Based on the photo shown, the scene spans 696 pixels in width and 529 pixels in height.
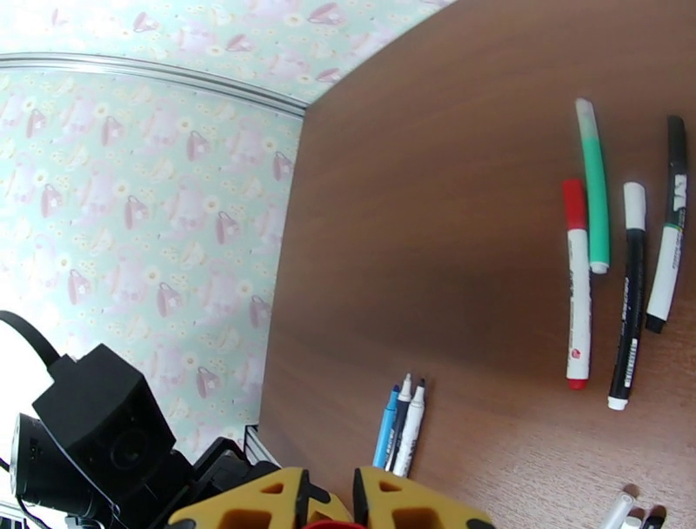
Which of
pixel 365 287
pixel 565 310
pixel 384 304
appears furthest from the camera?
pixel 365 287

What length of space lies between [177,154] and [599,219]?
721 mm

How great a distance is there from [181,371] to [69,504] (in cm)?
57.8

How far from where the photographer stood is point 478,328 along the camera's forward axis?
0.29 m

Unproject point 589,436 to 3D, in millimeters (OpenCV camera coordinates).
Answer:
(169, 97, 187)

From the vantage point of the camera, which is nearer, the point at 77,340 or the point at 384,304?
the point at 384,304

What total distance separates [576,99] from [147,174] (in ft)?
2.33

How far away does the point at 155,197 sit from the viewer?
2.105ft

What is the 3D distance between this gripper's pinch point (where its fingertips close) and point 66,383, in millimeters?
99

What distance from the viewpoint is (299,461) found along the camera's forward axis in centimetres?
53.4

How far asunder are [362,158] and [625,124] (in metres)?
0.37

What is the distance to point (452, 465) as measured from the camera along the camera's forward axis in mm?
288

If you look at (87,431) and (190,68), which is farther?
(190,68)

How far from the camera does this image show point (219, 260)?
716 millimetres

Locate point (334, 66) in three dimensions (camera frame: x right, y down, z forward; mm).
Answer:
(-8, -432, 604)

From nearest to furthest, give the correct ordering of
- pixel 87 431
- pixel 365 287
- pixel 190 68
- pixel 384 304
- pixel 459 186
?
pixel 87 431
pixel 459 186
pixel 384 304
pixel 365 287
pixel 190 68

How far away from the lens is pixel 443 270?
13.29 inches

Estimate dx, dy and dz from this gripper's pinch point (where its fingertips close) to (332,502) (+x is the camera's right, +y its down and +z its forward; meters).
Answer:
(-0.005, 0.043, 0.051)

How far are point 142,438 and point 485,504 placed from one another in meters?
0.27

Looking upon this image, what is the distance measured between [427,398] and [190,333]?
523 millimetres

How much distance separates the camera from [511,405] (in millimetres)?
251

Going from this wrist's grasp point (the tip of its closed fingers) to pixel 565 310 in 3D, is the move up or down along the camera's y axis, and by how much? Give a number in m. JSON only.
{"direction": "up", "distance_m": 0.036}

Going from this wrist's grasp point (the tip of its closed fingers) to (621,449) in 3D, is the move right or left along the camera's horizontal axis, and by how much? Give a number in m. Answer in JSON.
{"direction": "right", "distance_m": 0.181}

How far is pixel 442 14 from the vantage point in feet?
1.19

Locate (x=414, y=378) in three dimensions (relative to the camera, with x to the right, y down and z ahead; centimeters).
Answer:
(7.5, 8.4, 35.2)

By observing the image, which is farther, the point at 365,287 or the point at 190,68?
the point at 190,68

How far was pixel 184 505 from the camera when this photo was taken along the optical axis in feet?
0.48
